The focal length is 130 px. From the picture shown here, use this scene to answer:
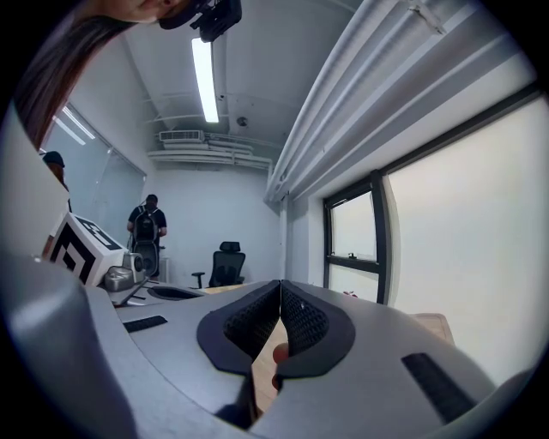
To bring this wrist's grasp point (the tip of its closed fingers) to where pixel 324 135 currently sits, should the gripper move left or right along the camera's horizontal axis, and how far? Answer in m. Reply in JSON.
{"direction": "right", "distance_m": 0.365}

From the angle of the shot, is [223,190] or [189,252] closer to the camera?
[189,252]

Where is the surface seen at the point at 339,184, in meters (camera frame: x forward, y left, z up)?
(1.401, -0.677, 0.395)

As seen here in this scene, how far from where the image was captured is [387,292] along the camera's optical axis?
816 millimetres

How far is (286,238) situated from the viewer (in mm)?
2477

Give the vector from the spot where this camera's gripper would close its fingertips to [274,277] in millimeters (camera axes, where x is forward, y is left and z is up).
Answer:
(2522, 116, -1200)

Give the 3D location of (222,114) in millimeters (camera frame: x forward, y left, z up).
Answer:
(1738, 985, 1772)

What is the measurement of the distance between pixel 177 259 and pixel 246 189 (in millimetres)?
2083

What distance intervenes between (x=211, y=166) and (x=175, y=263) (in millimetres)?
2247

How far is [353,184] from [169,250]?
3351mm

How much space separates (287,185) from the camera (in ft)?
6.32

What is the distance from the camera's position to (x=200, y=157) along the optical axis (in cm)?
232.9

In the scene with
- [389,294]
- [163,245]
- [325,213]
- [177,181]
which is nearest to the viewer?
[389,294]

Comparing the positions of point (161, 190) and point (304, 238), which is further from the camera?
point (161, 190)

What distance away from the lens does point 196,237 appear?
2.33 m

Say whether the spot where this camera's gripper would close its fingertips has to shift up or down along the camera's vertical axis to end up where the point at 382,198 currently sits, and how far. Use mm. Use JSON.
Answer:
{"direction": "up", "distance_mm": 232}

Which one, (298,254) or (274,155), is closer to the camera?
(298,254)

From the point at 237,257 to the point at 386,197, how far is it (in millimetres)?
2073

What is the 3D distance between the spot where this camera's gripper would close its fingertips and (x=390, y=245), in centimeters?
123.7

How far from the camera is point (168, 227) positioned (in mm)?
2198

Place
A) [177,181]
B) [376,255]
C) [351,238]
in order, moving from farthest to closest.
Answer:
1. [177,181]
2. [351,238]
3. [376,255]

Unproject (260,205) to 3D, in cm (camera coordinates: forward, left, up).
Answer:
(282.5, 44.8, 29.8)

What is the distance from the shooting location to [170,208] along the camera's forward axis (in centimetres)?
227.0

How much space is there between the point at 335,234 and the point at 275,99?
2.30 meters

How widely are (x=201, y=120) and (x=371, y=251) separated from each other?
3560 mm

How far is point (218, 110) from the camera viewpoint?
1441 millimetres

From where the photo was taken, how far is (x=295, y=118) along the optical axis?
6.594 feet
